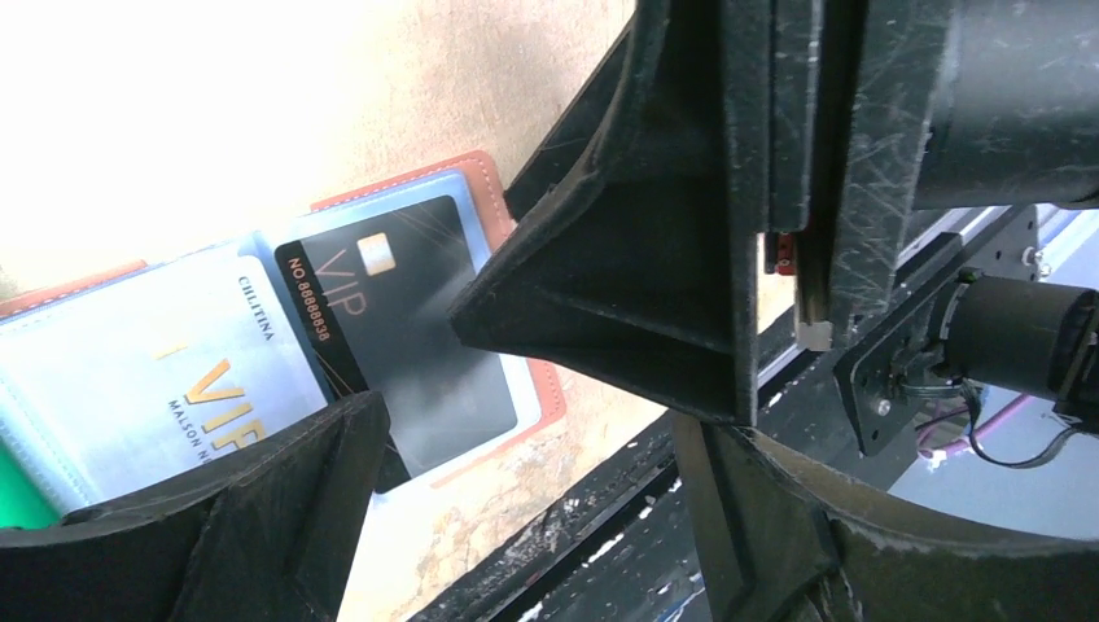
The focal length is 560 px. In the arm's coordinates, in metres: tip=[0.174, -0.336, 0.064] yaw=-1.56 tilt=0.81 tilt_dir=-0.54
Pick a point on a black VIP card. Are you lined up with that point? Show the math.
Black VIP card: pixel (376, 275)
Spot straight below the gripper: (468, 366)
Gap right in the picture ≈ -0.030 m
Gap up in the picture ≈ 0.032 m
Picture right, in the arm's axes = (cos(yaw), sin(yaw)) = (cos(-1.56), sin(-1.56)) = (0.011, -1.000)
Picture up, in the arm's axes = (-sin(yaw), cos(yaw)) = (1.000, 0.011)
Move = gap right · picture right + gap up · picture up = -0.030 · (0.011, -1.000) + 0.032 · (1.000, 0.011) = (0.032, 0.030) m
New position = tip + move = (0.174, -0.336) + (0.032, 0.030) = (0.206, -0.306) m
Distance to move = √(0.032² + 0.030²) = 0.044 m
Lined up (within 0.02 m)? 0.044 ≥ 0.02, so no
